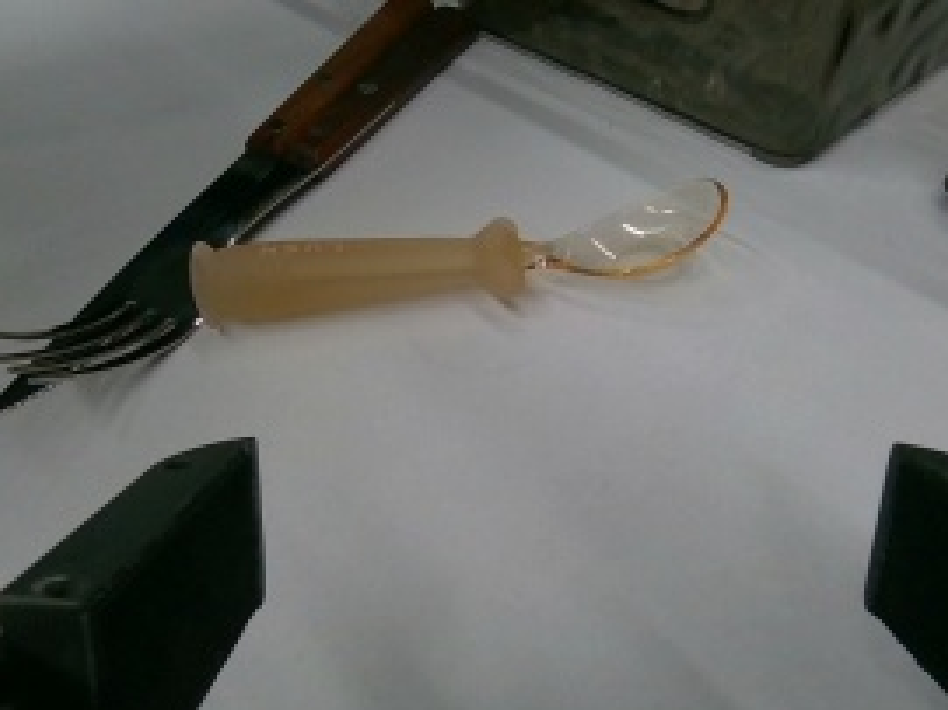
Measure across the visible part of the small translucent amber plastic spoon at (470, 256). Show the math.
Real span ≈ 13.2 cm
Opposite edges: (193, 294), (717, 224)
Span in the image = √((717 - 193)² + (294 - 224)²) = 529 px
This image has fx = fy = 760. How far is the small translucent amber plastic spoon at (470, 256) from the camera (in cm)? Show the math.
Depth = focal length · real span / span in the image = 760 · 13.2 / 529 = 19.0 cm
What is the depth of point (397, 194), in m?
0.22
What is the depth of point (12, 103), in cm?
28.0
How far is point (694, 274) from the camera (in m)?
0.19
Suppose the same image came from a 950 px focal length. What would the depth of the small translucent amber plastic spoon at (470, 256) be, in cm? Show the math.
Depth = focal length · real span / span in the image = 950 · 13.2 / 529 = 23.7 cm
